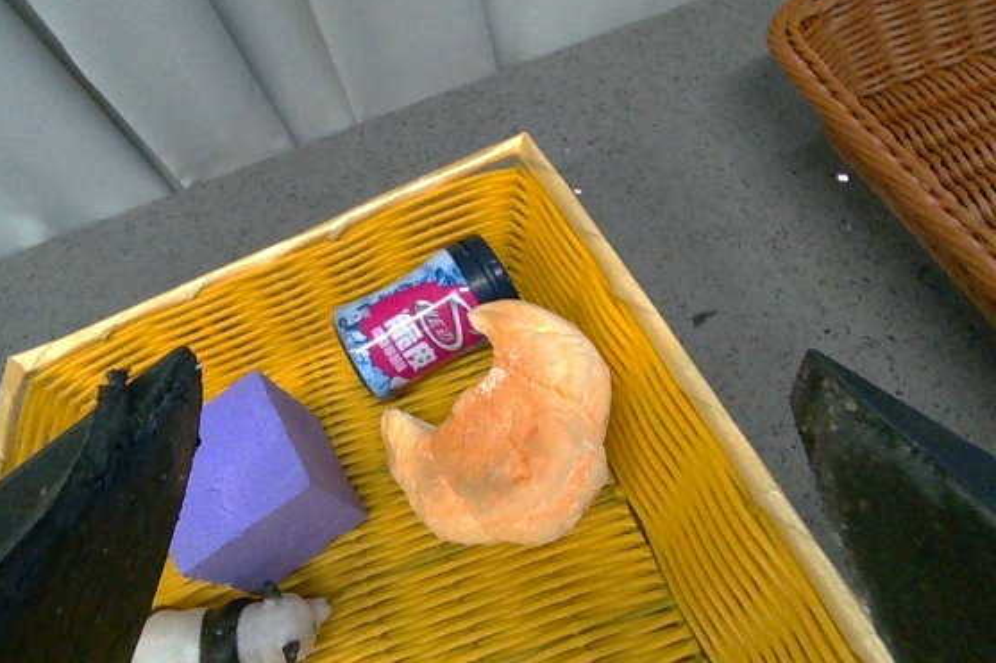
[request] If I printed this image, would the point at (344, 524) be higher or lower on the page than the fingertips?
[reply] In the image, the point at (344, 524) appears lower than the fingertips.
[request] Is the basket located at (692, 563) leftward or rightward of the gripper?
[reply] Right, judging by the image.
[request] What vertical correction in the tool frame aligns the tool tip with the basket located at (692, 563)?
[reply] 0.153 meters down.
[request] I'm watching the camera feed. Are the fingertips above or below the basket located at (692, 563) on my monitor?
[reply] The fingertips appear above the basket located at (692, 563) in the 2D image.
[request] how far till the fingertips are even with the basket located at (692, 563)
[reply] 0.080 meters.
